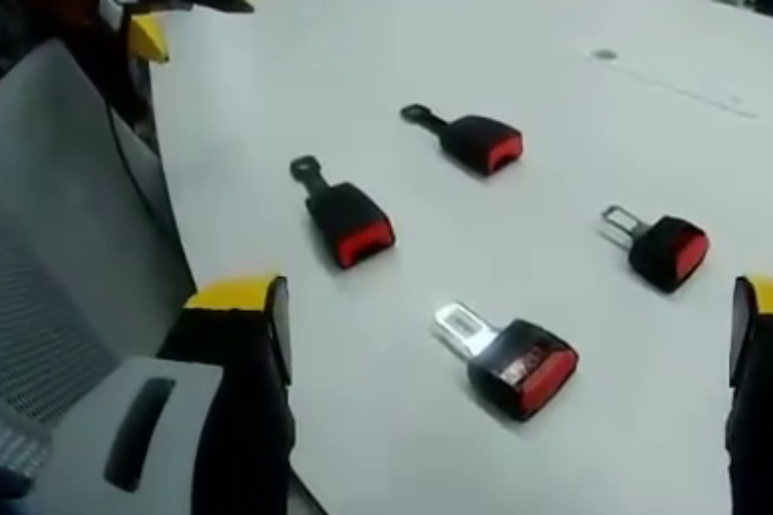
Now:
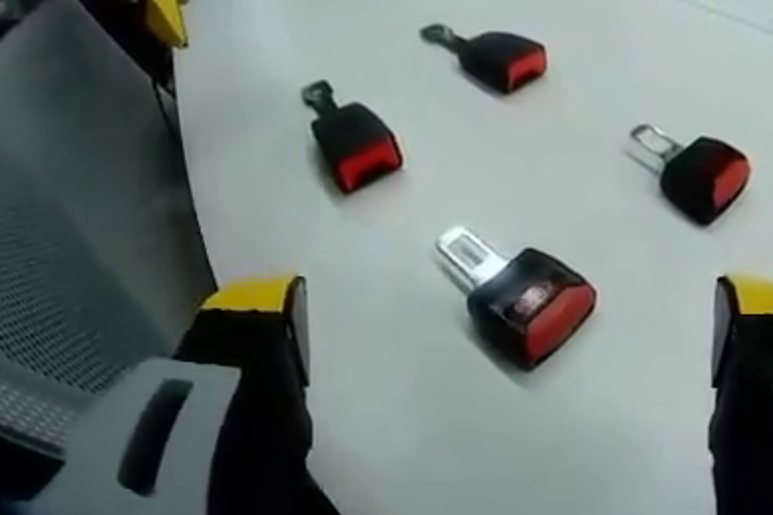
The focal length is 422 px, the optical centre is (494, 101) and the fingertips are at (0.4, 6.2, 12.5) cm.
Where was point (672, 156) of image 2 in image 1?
[640, 233]
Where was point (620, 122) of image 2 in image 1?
[592, 203]
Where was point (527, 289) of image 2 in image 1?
[519, 354]
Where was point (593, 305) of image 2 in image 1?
[575, 366]
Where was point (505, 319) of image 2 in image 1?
[502, 380]
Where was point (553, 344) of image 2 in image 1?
[542, 401]
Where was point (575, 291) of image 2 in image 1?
[561, 354]
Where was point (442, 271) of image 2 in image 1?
[441, 342]
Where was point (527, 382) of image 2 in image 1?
[521, 434]
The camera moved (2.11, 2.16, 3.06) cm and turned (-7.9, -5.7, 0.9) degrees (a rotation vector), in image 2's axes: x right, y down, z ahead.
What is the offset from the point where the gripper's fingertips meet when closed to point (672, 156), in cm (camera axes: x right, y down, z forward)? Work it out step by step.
Match in image 1: (640, 233)
Lens distortion: too large to triangulate
Estimated depth ≈ 27.6 cm
Right of the camera ≈ 12.5 cm
Down from the camera ≈ 3.8 cm
Offset = (right, down, depth) − fingertips = (12.5, 3.8, 27.6) − (0.4, 6.2, 12.5) = (12.1, -2.4, 15.1) cm
Is that point where the fingertips would close? no
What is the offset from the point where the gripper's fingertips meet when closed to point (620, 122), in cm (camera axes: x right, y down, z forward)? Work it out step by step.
Match in image 1: (592, 203)
Lens distortion: too large to triangulate
Estimated depth ≈ 32.5 cm
Right of the camera ≈ 10.0 cm
Down from the camera ≈ 1.7 cm
Offset = (right, down, depth) − fingertips = (10.0, 1.7, 32.5) − (0.4, 6.2, 12.5) = (9.6, -4.5, 20.0) cm
Is that point where the fingertips would close? no
